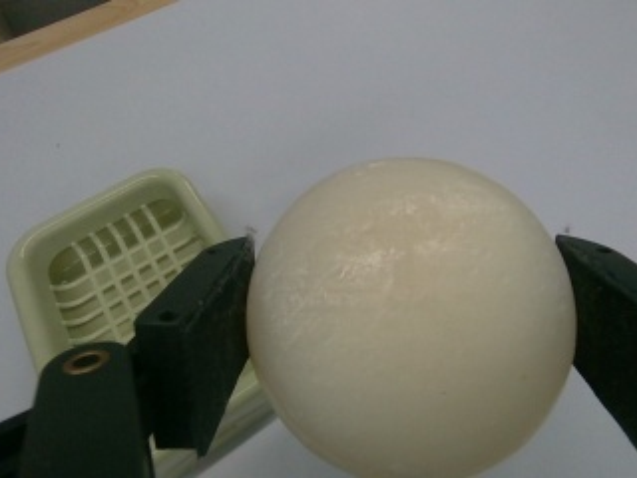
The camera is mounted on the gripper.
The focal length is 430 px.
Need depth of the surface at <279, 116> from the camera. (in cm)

26.6 cm

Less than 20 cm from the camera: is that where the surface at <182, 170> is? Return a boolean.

False

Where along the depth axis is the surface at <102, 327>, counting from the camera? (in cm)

19.5 cm

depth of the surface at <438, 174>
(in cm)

8.5 cm

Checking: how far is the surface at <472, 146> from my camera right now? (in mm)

239 mm

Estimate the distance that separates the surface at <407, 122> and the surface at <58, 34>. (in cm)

26.4 cm

